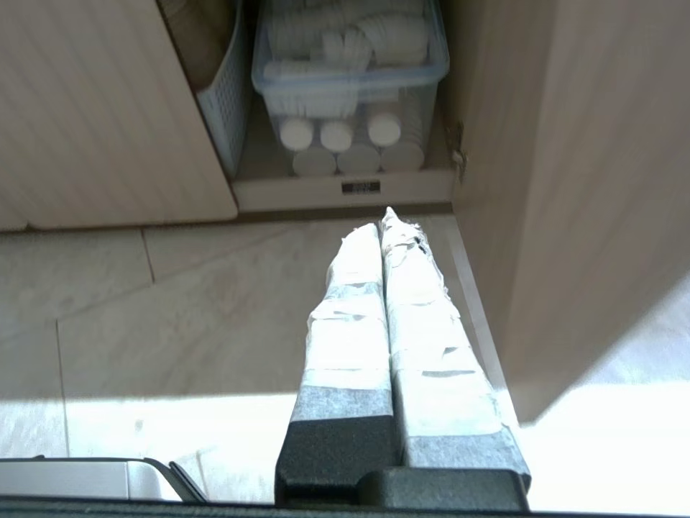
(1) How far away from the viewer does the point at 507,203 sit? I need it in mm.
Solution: I'd say 584 millimeters.
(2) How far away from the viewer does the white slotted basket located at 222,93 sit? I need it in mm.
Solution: I'd say 788 millimeters.
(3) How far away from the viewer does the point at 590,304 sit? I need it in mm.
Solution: I'd say 421 millimeters.
